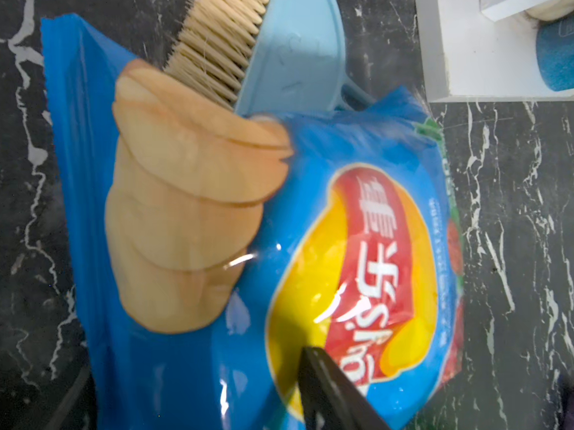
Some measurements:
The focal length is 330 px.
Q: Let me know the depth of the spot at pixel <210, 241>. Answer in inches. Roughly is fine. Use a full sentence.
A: The spot at pixel <210, 241> has a depth from the camera of 3 in.
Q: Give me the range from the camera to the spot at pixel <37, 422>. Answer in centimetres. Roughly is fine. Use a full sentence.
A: The spot at pixel <37, 422> sits 6 cm from the camera.
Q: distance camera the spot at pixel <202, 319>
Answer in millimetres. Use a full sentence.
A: The range from the camera to the spot at pixel <202, 319> is 77 mm.
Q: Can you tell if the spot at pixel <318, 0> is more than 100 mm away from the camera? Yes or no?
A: yes
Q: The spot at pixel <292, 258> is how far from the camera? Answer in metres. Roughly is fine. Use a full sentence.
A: The spot at pixel <292, 258> appears at a camera distance of 0.09 m.
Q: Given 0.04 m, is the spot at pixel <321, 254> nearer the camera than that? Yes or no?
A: no
